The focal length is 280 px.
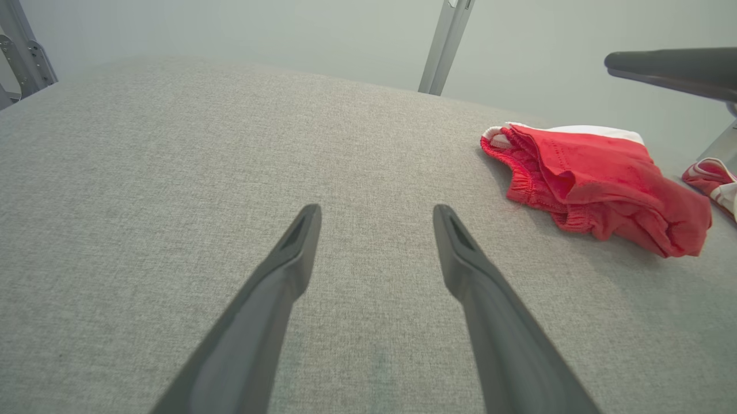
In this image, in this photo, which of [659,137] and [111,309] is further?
[659,137]

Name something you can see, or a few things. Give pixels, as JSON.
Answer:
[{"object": "white band", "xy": [593, 131]}]

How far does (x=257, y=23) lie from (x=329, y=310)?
0.723 meters

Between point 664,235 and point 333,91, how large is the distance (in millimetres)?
360

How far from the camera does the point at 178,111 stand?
271mm

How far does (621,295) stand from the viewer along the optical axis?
206 millimetres

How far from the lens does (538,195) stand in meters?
0.238

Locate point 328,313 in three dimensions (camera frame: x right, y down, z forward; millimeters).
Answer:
(-23, 67, 161)

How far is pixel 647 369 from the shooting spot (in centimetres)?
17.3

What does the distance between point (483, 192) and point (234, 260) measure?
210 mm

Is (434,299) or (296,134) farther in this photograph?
(296,134)

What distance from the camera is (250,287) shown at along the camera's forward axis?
2.79 inches

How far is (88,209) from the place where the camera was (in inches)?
6.94

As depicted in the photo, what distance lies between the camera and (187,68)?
0.357m

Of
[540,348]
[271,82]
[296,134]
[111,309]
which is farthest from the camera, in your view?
[271,82]

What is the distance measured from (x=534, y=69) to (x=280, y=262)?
2.858 feet

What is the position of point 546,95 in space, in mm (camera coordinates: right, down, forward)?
(496, -285, 769)

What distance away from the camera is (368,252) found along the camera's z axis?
19.1 centimetres
